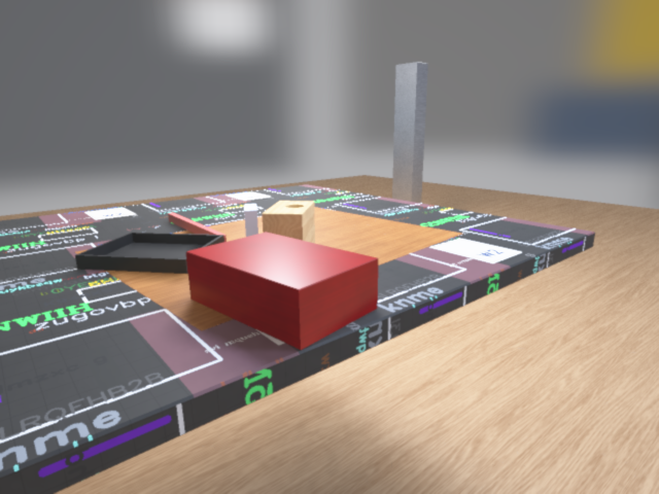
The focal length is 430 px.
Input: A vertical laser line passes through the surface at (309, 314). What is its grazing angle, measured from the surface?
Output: approx. 0 degrees
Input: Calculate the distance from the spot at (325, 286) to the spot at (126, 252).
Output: approx. 0.41 meters
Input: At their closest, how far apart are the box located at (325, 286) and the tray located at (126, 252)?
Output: approx. 0.08 meters
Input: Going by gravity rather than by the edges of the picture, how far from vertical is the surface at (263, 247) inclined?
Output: approx. 90 degrees
